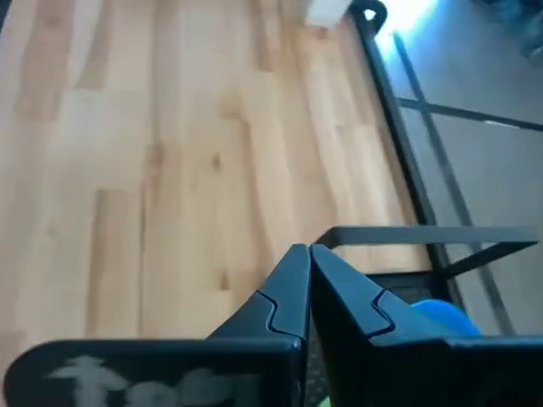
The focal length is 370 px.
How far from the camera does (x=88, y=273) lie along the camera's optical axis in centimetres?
34.6

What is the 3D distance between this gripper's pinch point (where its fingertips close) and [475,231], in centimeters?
26.5

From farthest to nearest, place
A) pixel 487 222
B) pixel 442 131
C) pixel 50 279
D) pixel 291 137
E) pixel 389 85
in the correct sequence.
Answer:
pixel 442 131, pixel 487 222, pixel 389 85, pixel 291 137, pixel 50 279

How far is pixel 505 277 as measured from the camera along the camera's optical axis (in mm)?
1687

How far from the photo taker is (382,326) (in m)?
0.06

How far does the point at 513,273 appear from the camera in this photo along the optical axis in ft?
5.63

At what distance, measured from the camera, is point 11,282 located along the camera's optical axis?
323 millimetres

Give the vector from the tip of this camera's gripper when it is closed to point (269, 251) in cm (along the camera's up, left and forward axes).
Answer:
(-3.6, 1.6, 30.6)

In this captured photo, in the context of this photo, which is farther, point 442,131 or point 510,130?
point 510,130

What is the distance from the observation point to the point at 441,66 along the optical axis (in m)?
2.36

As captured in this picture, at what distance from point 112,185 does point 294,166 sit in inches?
8.64

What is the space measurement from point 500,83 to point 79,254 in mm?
2950

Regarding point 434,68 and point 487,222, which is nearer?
point 487,222

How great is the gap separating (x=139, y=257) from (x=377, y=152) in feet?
1.19

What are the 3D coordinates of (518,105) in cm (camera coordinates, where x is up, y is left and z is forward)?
(67.6, -170.7, 245.4)

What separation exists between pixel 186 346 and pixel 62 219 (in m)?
0.38

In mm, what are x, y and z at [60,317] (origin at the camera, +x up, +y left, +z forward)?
(-99, 183, 322)

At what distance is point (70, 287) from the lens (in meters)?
0.34

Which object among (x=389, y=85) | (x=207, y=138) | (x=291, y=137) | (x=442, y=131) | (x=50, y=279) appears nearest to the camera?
(x=50, y=279)

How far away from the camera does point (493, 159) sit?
2.08m

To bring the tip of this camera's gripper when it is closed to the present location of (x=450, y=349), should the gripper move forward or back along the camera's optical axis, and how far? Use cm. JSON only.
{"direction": "back", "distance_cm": 7.1}

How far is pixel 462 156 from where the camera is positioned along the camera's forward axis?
78.41 inches

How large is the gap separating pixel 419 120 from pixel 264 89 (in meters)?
1.73

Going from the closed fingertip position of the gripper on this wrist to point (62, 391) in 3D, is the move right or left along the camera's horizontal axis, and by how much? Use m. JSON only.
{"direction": "left", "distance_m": 0.034}

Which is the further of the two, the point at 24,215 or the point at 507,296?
the point at 507,296

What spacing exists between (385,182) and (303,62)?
0.764 ft

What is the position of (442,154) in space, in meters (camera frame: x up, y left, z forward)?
(0.266, -0.927, 1.946)
